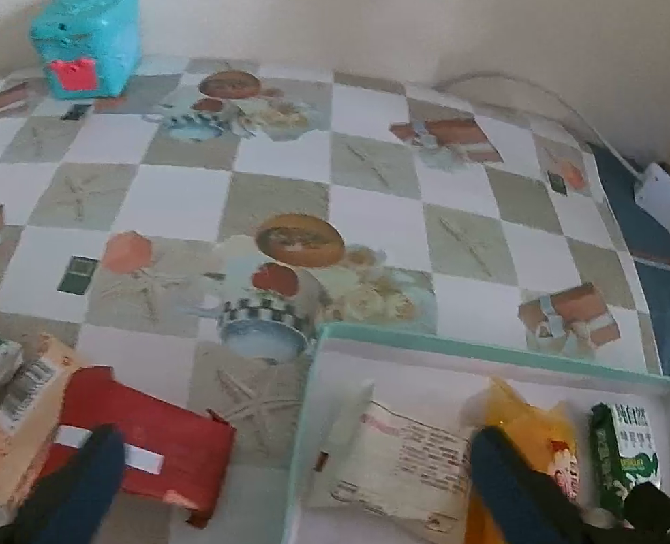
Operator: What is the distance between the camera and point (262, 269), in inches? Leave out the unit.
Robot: 9.3
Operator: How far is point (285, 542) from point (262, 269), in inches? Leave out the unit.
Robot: 5.8
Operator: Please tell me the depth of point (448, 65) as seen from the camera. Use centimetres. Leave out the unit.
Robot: 36.5
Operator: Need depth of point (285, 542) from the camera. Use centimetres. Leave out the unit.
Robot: 14.8
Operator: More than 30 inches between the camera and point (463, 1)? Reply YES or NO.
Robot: NO
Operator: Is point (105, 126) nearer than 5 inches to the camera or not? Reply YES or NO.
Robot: NO
